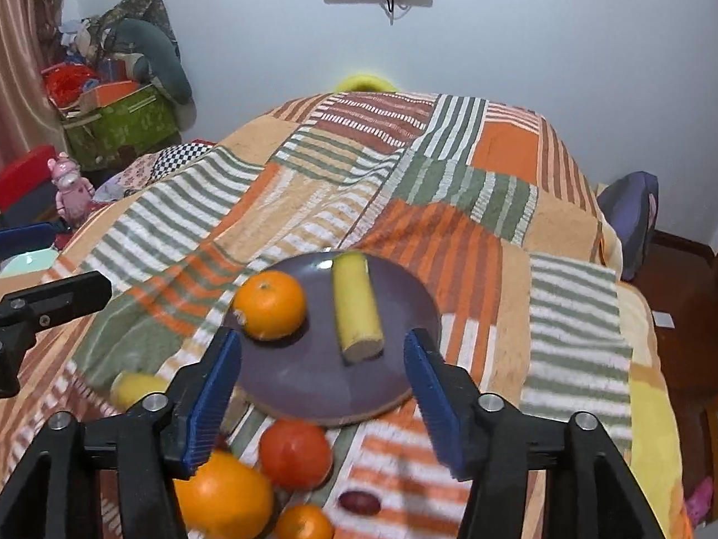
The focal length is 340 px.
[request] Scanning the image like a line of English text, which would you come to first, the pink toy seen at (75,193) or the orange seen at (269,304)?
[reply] the pink toy
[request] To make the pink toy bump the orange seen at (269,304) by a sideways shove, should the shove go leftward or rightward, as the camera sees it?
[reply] rightward
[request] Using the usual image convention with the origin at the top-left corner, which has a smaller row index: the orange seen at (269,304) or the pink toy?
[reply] the pink toy
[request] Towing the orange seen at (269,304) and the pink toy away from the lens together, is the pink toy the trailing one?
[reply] no
